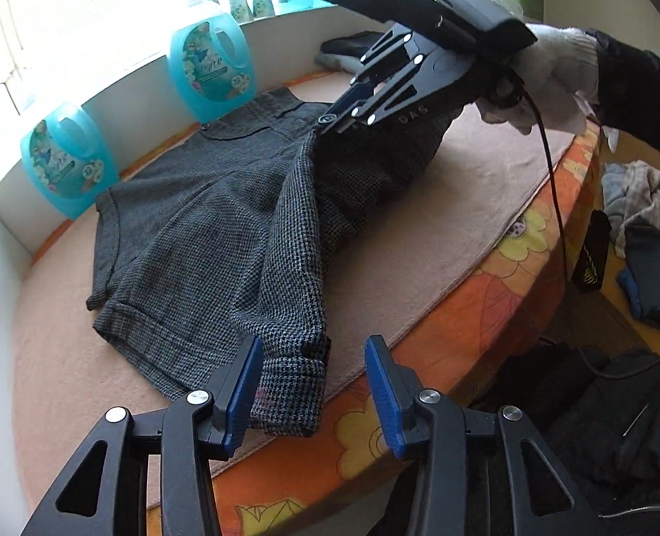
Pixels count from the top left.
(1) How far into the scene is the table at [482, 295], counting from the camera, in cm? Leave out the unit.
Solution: 19.3
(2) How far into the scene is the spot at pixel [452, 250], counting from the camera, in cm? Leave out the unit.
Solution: 21.9
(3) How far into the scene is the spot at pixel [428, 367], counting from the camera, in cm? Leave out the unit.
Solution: 16.9
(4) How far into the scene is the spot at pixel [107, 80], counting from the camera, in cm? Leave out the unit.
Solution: 33.8
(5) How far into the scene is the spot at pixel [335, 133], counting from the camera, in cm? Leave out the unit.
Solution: 21.3
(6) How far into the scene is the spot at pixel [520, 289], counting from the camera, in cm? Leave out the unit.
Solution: 19.0
